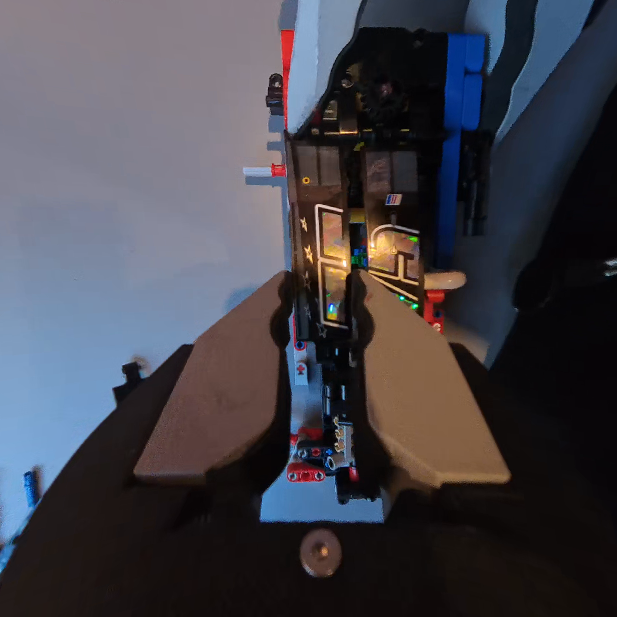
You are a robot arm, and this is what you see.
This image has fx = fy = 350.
Along the camera's viewing axis, the surface at <275, 280> is 12.3 centimetres out.
Along the camera's viewing axis, the surface at <556, 555> is 5.1 centimetres out.
Along the camera's viewing axis, the surface at <7, 36> is 19.0 centimetres out.
Along the camera's viewing axis, the surface at <15, 487> is 23.8 centimetres out.
